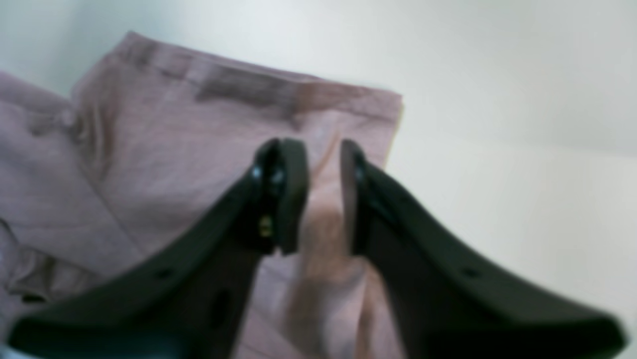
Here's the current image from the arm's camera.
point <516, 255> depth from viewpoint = 15.7 centimeters
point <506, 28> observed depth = 15.8 centimeters
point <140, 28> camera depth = 16.5 centimeters
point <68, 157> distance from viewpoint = 14.8 centimeters
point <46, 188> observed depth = 14.7 centimeters
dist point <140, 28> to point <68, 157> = 8.7 centimeters
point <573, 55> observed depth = 15.6 centimeters
